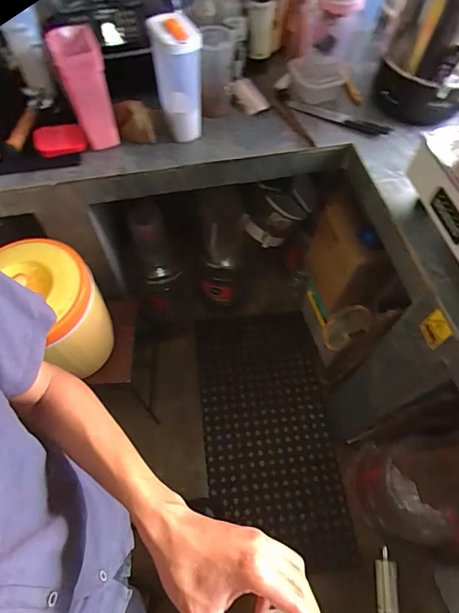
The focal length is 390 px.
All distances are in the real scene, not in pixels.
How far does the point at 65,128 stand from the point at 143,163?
22.0 cm

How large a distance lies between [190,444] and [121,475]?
1154mm

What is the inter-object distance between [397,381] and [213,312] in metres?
0.816

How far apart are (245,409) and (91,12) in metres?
1.337

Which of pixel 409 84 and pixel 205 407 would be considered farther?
pixel 205 407

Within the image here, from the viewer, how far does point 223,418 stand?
1.549 m

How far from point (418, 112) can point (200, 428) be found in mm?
1265

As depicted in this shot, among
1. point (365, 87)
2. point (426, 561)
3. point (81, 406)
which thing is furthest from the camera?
point (426, 561)

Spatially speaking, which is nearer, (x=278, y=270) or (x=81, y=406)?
(x=81, y=406)

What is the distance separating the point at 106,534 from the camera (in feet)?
1.711

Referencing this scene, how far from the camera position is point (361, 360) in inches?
46.87

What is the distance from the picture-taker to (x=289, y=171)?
106.1 cm

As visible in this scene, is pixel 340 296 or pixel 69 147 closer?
pixel 69 147

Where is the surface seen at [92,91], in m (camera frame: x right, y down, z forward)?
(-0.300, -0.469, 0.863)

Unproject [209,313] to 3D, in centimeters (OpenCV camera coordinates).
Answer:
(-8.7, 3.2, 168.4)

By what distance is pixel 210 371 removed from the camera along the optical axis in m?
1.637

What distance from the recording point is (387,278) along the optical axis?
1.233 m

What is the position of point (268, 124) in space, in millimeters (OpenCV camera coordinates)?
(106, -488, 1061)

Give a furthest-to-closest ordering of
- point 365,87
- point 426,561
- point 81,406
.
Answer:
1. point 426,561
2. point 365,87
3. point 81,406

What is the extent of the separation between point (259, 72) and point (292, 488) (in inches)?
54.32

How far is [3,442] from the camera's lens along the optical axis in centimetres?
34.2

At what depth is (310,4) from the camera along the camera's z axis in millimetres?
1043

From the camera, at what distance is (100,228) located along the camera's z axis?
108.3 cm
